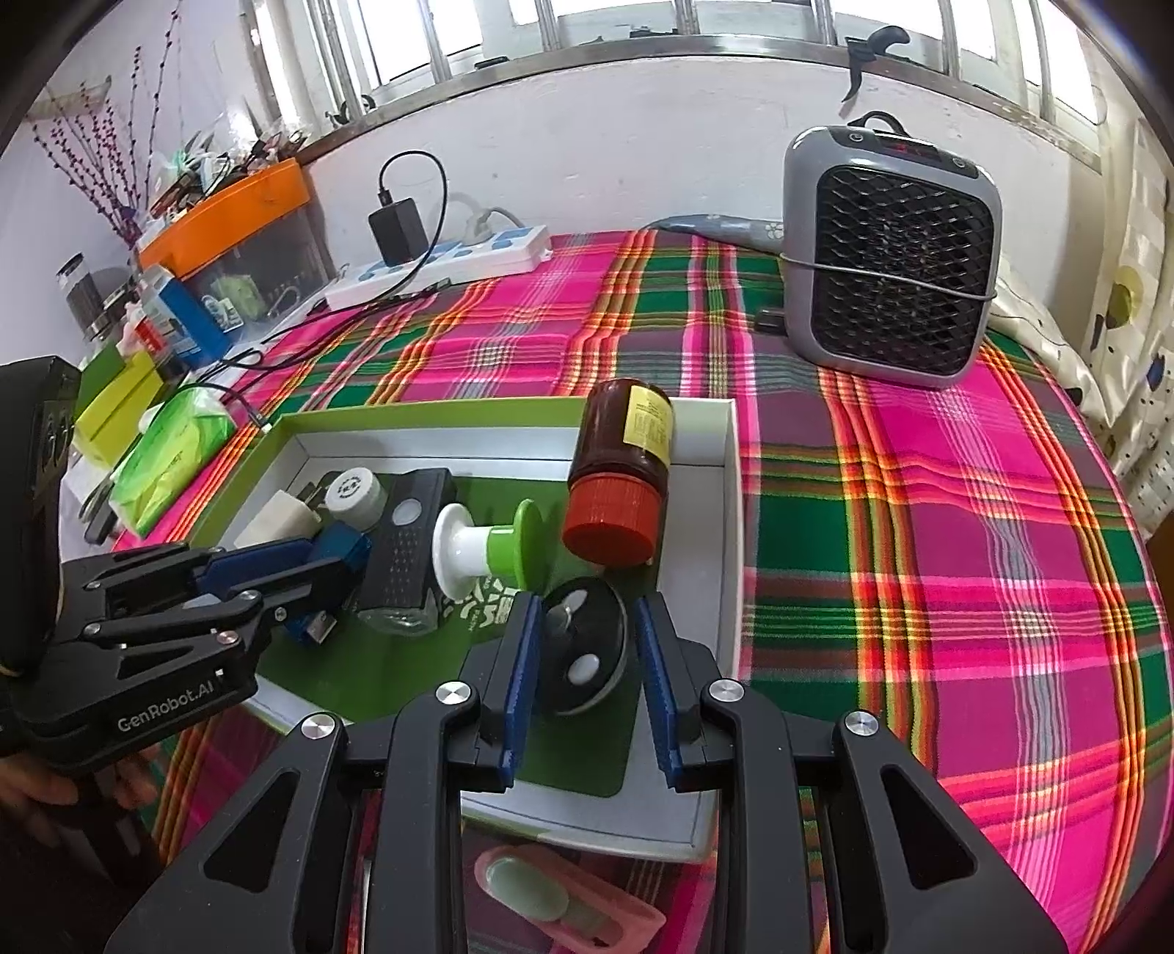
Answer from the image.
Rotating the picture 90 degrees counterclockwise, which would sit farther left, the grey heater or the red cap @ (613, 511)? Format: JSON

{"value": "the grey heater"}

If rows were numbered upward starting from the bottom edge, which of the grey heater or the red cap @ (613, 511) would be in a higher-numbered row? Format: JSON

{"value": "the grey heater"}

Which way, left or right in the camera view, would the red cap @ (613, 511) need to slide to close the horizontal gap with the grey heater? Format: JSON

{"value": "right"}

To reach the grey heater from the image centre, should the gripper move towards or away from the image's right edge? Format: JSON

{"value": "towards"}

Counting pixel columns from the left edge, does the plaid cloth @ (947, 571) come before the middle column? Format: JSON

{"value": "no"}

